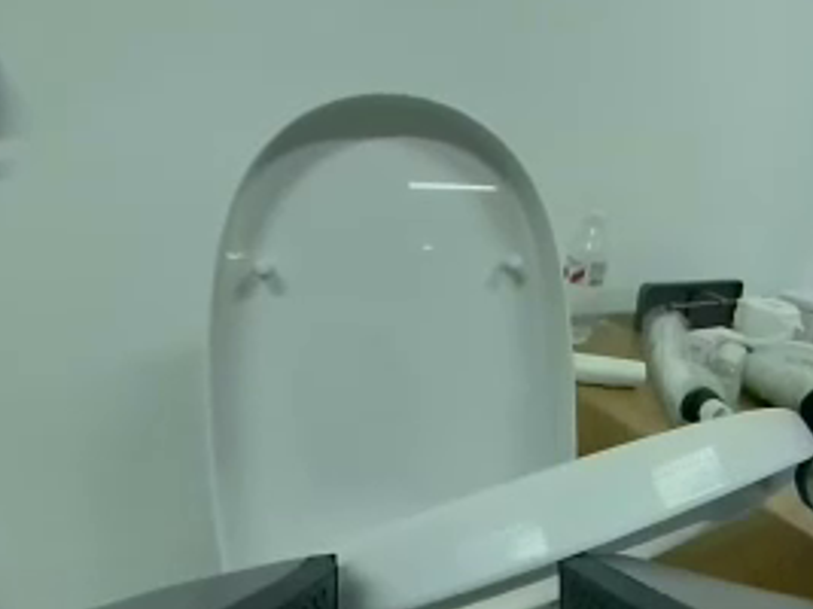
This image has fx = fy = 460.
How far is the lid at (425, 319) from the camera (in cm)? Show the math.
True size ≈ 35.3 cm
Edges: (212, 340), (563, 307)
Size in pixels = √((563 − 212)² + (340 − 307)²) = 353 px
Distance = focal length × true size ÷ size in pixels = 460 × 35.3 ÷ 353 = 46.0 cm
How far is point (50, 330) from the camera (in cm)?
50.6
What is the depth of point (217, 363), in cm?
37.6
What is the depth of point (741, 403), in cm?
56.9
